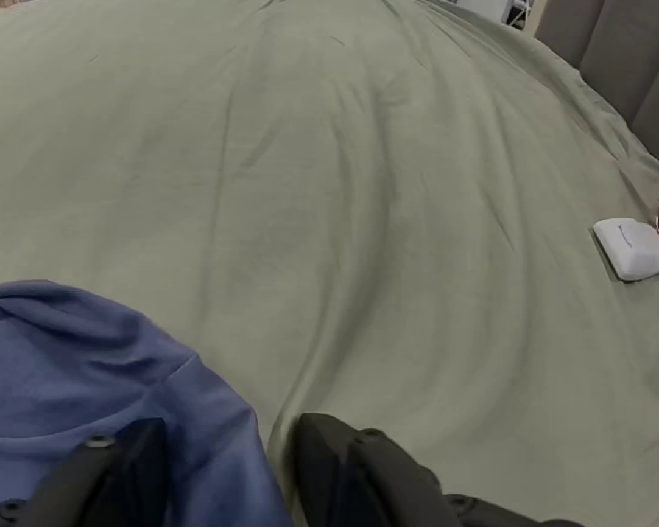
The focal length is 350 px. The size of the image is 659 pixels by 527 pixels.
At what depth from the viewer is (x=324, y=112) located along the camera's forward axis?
20.5 cm

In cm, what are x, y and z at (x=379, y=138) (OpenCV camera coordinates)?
(3.2, -7.3, 19.9)

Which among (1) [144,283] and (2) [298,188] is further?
(2) [298,188]

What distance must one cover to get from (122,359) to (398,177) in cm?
15.6

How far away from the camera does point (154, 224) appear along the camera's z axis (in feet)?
0.44

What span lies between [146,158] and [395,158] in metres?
0.14

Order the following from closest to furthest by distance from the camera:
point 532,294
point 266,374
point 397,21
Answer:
point 266,374 < point 532,294 < point 397,21

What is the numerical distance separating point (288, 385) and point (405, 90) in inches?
9.05

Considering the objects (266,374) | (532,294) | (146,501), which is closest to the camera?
(146,501)

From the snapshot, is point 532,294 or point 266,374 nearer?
point 266,374

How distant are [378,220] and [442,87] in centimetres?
18.0

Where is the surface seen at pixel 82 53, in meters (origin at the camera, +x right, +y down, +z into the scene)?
(-0.208, -0.197, 0.217)

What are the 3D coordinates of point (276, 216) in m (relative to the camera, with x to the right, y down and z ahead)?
(-0.023, -0.020, 0.150)

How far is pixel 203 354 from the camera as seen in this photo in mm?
110

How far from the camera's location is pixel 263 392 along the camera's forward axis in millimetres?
108

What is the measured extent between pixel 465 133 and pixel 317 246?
154 millimetres

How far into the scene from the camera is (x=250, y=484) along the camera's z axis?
0.09 metres

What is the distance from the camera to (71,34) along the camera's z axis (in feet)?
0.80

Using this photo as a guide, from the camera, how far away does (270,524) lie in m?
0.08

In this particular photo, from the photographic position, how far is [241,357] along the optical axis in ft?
0.37

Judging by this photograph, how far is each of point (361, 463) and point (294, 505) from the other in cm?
4.1

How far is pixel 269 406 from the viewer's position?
4.18 inches
